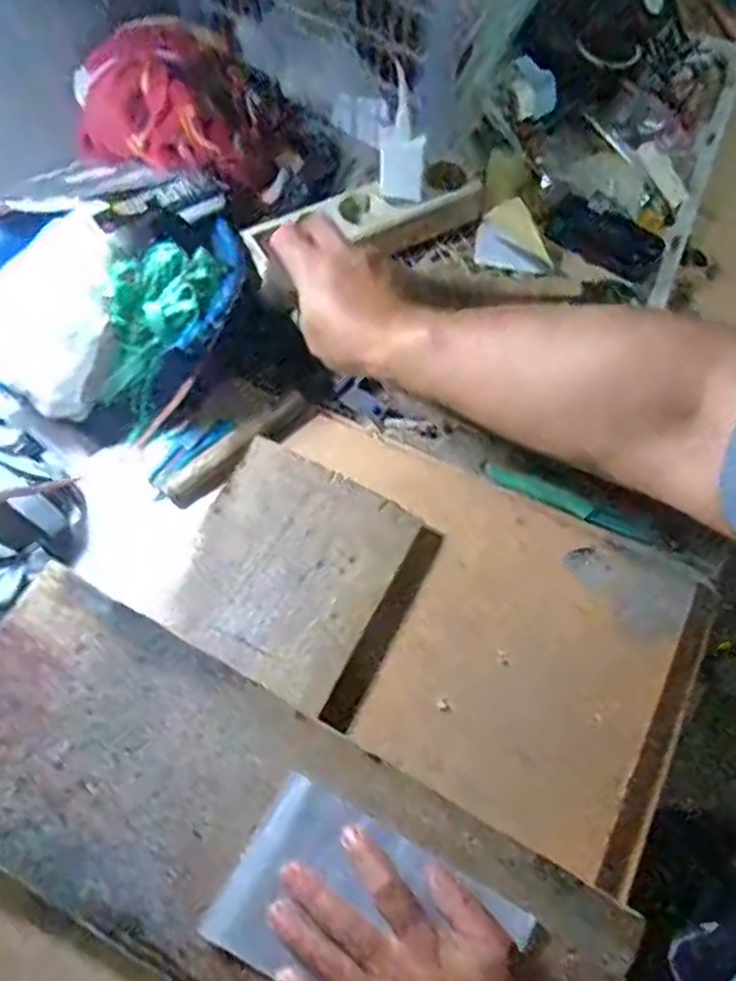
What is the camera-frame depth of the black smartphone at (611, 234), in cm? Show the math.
Edges: (548, 211), (659, 264)
Real size across the view ≈ 12.3 cm
Apparent size = √((659 − 548)² + (264 − 211)²) = 123 px
Focal length ≈ 710 px
Depth = focal length × real size ÷ apparent size = 710 × 12.3 ÷ 123 = 71.0 cm
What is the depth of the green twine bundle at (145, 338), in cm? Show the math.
Edges: (181, 246), (99, 413)
Real size across the view ≈ 15.0 cm
Apparent size = √((181 − 99)² + (413 − 246)²) = 186 px
Depth = focal length × real size ÷ apparent size = 710 × 15.0 ÷ 186 = 57.3 cm
